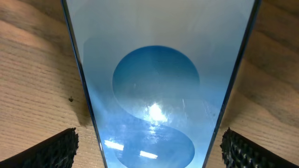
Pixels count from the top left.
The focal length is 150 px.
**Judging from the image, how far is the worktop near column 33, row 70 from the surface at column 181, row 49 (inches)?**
3.2

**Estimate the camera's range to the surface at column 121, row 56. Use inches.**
2.8

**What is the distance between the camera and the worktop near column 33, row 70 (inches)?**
3.3

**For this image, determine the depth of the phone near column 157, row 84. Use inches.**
3.1

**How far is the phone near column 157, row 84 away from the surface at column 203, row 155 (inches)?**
2.5

